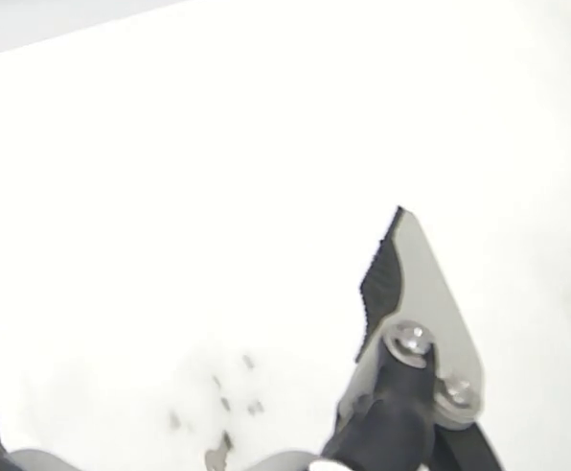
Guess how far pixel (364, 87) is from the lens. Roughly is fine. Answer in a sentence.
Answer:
The z-distance from the camera to pixel (364, 87) is 41 centimetres.
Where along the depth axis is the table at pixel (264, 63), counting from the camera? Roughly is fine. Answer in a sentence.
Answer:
In camera coordinates, the table at pixel (264, 63) has a depth of 40 centimetres.
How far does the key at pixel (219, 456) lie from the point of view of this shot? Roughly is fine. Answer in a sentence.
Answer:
Measured from the camera, the key at pixel (219, 456) is 27 centimetres away.
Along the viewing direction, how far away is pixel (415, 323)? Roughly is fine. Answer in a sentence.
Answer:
As far as I can tell, pixel (415, 323) is 10 centimetres from the camera.
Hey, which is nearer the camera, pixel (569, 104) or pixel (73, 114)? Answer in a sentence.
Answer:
In the comparison between pixel (569, 104) and pixel (73, 114), the closer to the camera is pixel (73, 114).
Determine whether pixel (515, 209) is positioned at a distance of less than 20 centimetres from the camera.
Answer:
no
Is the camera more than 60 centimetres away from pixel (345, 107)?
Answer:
no
